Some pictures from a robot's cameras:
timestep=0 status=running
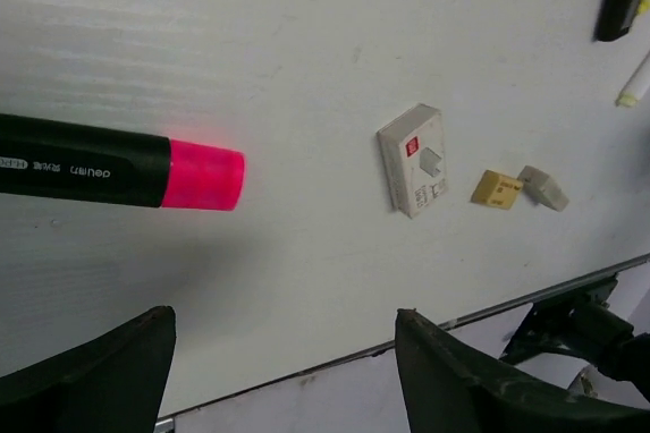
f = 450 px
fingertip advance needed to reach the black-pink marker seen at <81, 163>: 1.5 inches.
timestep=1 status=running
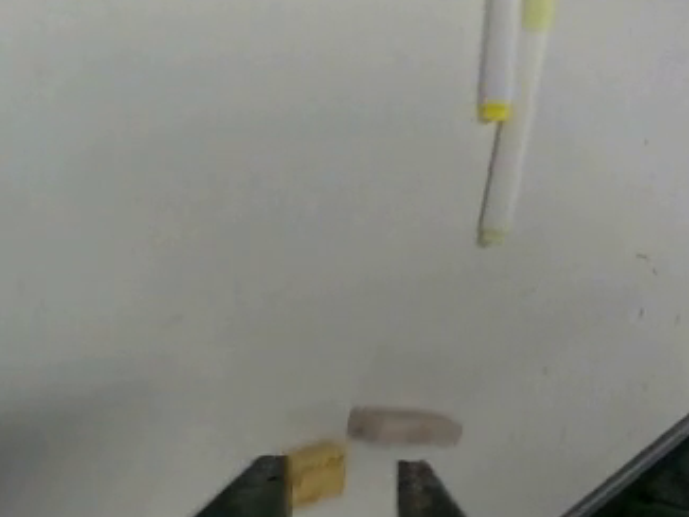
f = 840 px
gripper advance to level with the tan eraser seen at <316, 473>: 3.9 inches.
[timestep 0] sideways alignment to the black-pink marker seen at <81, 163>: 2.6 inches left.
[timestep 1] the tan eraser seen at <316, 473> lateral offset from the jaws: 0.6 inches left.
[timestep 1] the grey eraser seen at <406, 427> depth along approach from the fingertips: 5.0 inches.
